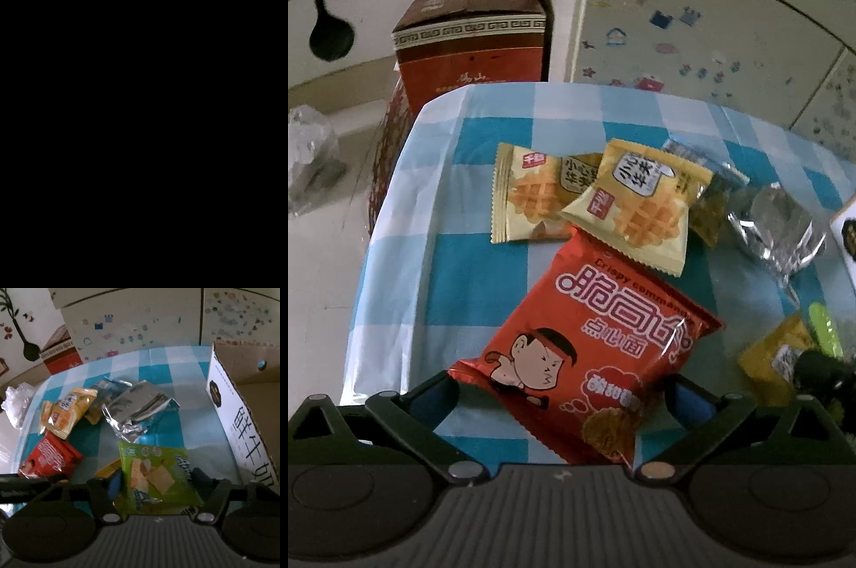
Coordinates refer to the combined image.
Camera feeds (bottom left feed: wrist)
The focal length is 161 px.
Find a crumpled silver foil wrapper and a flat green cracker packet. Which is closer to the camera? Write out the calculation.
Crumpled silver foil wrapper: pixel (136, 413), depth ≈ 18.7 cm
Flat green cracker packet: pixel (156, 478), depth ≈ 12.4 cm
Compare the depths: 12.4 < 18.7
Closer to the camera: flat green cracker packet
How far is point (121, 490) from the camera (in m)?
0.12
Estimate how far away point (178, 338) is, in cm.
28.6
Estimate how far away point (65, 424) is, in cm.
19.4
